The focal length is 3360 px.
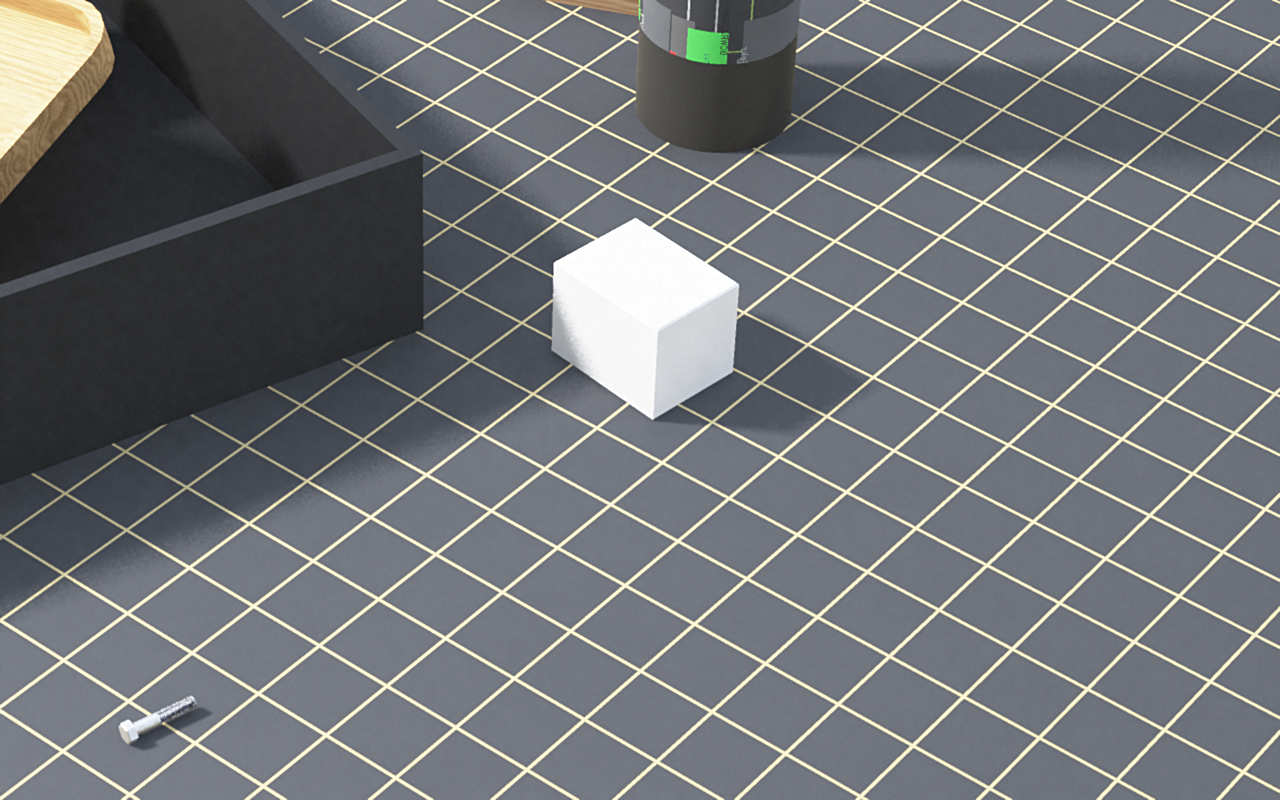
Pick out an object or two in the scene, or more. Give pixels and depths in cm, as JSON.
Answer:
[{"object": "bolt", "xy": [154, 719], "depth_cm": 101.5}]

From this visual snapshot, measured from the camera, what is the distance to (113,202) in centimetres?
121.9

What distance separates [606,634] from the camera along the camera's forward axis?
105.8 cm

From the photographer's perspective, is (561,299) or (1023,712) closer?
(1023,712)

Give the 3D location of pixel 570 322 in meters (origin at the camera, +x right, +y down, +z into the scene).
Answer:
(-0.024, -0.027, 1.151)

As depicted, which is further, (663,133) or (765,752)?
(663,133)

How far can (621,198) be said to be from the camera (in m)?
1.239

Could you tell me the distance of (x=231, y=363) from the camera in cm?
113.0

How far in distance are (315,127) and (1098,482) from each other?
0.982 ft

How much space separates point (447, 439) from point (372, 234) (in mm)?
74

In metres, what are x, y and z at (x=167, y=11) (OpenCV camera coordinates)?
(-0.177, -0.146, 1.260)

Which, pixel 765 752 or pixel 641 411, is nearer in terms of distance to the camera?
pixel 765 752

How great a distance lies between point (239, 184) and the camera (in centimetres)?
123.1

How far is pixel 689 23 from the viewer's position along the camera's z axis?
1230 mm

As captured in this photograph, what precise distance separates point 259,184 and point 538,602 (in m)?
0.242

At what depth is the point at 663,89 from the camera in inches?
49.40

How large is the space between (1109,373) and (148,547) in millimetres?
338

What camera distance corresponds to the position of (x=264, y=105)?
47.70 inches
